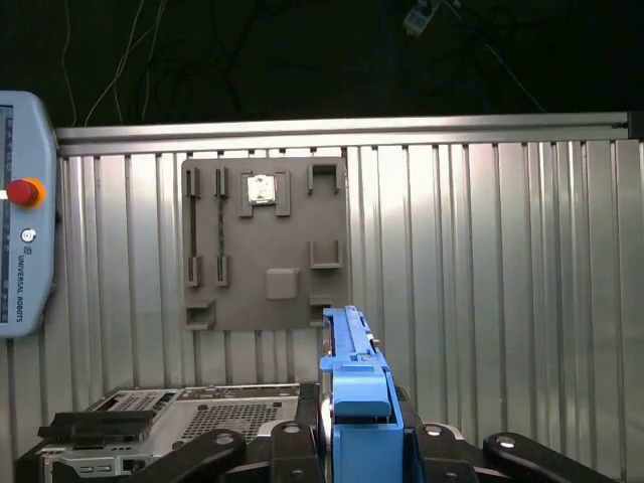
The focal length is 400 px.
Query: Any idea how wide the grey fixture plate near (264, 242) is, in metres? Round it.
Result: 0.21 metres
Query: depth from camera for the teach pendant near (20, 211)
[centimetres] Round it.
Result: 47 centimetres
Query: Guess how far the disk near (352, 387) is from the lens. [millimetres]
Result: 123 millimetres
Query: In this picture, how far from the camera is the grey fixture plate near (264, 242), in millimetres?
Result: 506 millimetres
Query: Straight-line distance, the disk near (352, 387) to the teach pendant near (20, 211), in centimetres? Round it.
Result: 51 centimetres
